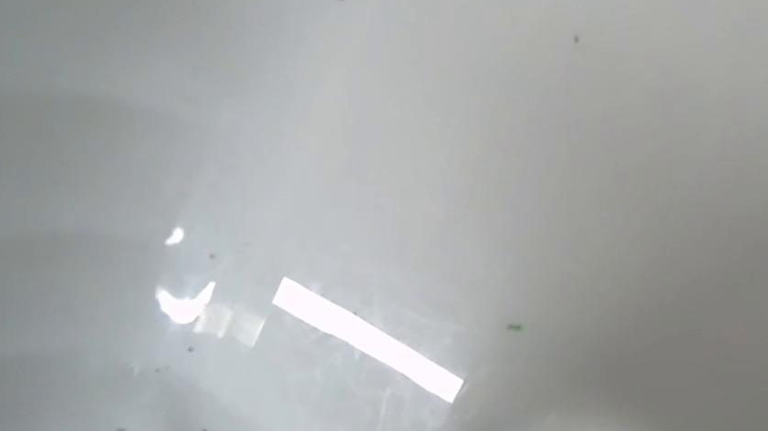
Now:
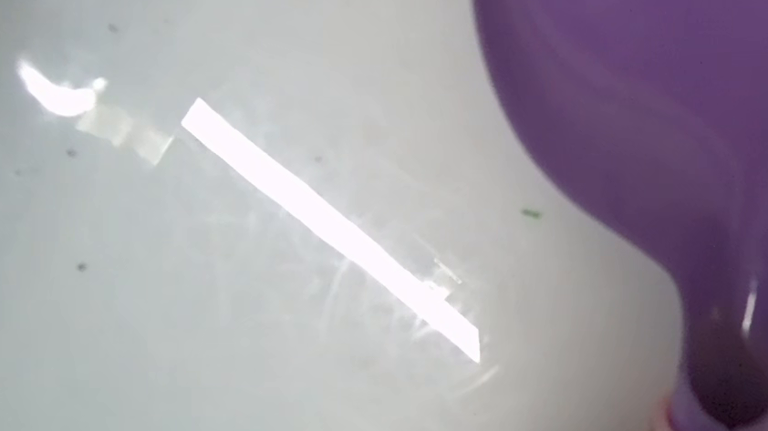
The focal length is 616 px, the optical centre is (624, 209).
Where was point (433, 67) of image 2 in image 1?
[427, 236]
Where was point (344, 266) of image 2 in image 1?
[387, 393]
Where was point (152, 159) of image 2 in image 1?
[249, 342]
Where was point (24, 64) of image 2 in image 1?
[158, 290]
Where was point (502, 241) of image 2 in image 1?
[498, 351]
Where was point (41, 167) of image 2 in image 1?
[172, 363]
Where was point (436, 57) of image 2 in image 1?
[428, 229]
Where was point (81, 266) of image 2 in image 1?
out of view
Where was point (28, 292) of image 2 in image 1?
out of view
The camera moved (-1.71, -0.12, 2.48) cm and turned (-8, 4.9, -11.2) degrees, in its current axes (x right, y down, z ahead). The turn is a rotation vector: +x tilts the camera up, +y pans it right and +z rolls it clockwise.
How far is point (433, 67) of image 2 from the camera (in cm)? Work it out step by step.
Same point in image 1: (427, 236)
Lens distortion: small, but non-square pixels can throw off triangulation
Depth by eye ≈ 7.2 cm
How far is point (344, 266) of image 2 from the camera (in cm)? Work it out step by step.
Same point in image 1: (387, 393)
Lens distortion: small, but non-square pixels can throw off triangulation
Depth by eye ≈ 8.1 cm
